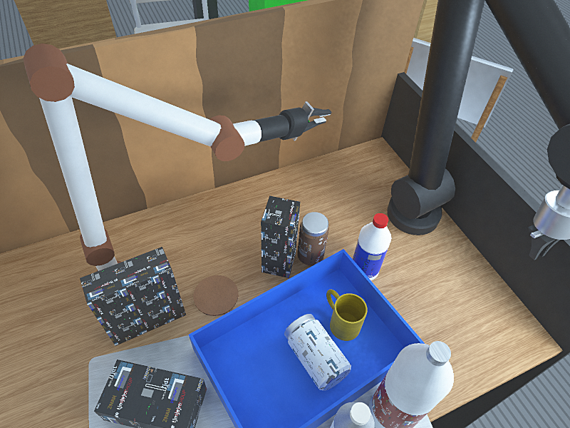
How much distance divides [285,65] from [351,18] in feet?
0.580

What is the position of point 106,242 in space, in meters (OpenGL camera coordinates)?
(-0.356, -0.058, -0.900)

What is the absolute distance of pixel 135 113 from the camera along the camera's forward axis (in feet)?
2.224

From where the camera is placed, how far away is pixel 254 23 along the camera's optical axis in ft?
2.977

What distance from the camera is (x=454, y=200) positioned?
1.137 metres

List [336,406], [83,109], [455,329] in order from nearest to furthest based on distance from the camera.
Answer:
[336,406], [83,109], [455,329]

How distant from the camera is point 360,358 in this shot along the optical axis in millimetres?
931

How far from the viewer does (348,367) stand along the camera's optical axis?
0.854 m

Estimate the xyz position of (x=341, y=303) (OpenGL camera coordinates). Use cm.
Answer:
(11.9, -18.8, -94.9)

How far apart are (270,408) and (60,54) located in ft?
2.294

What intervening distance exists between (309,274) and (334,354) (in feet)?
0.632

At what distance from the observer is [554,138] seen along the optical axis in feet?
2.298

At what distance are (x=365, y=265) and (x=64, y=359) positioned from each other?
2.150 feet

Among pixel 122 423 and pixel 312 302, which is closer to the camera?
pixel 122 423

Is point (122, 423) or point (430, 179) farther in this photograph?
point (430, 179)

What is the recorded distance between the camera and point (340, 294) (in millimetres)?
1021

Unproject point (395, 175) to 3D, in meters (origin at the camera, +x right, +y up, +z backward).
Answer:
(0.310, 0.109, -1.262)

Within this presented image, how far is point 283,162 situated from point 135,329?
59.4 cm

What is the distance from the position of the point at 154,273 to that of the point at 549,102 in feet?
2.358

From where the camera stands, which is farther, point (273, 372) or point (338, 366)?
point (273, 372)

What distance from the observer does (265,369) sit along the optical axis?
91.0cm

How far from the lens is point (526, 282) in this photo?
0.996 meters

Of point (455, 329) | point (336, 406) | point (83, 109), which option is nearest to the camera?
point (336, 406)
